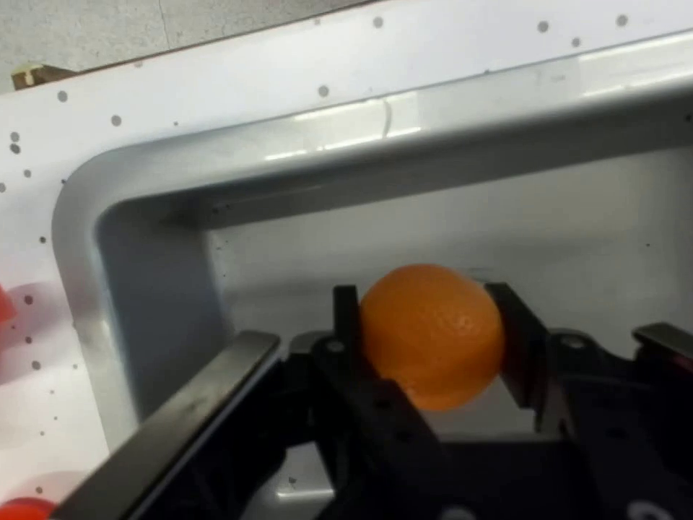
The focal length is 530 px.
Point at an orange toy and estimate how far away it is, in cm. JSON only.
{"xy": [432, 329], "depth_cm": 13.8}
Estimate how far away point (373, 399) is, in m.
0.097
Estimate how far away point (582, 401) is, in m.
0.096
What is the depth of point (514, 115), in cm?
13.9
